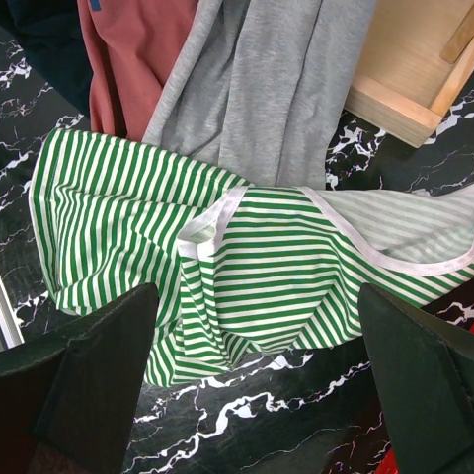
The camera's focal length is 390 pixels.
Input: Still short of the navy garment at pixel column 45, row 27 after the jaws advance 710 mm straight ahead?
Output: No.
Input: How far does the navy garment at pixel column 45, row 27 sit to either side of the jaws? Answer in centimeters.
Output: 20.6 to the left
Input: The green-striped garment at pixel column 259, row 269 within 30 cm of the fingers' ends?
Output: Yes.
